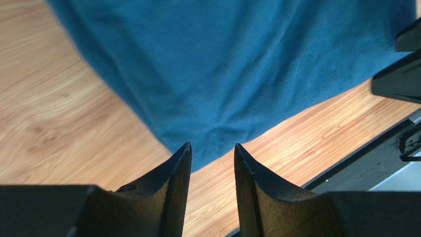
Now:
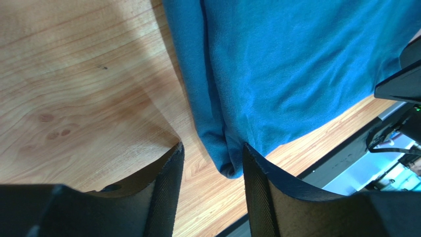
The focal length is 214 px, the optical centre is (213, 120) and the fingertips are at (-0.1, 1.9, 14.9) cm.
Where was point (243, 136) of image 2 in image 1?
[195, 138]
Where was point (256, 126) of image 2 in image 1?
[206, 129]
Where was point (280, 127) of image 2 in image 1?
[231, 127]
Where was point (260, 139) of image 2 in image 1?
[214, 139]
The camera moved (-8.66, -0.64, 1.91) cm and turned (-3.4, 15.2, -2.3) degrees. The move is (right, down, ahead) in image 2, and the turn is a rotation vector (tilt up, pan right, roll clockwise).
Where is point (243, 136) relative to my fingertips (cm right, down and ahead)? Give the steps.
Match in image 1: (195, 138)
Lens distortion: small
With the camera's turn undone = (195, 138) rotated by (3.4, -15.2, 2.3) degrees = (135, 124)
Shift in x = 135 - 243 = -108 px
Pixels from centre = 135 - 213 = -78 px
Depth = (focal length × move right - pixels from centre × move ahead) / shift = (214 × (-8.66) - (-78) × 1.91) / (-108) = (-1853.24 - (-148.98)) / (-108) = -1704.26 / (-108) = 15.8 cm
Right of the camera = (x - centre x) × depth / focal length = (243 - 213) × 15.8 / 214 = 2.2 cm
Down from the camera = (y - centre y) × depth / focal length = (136 - 120) × 15.8 / 214 = 1.2 cm
Offset = (right, down, depth) - fingertips = (2.2, 1.2, 15.8) - (-0.1, 1.9, 14.9) = (2.3, -0.7, 0.9) cm
Is that point where the fingertips would close? maybe
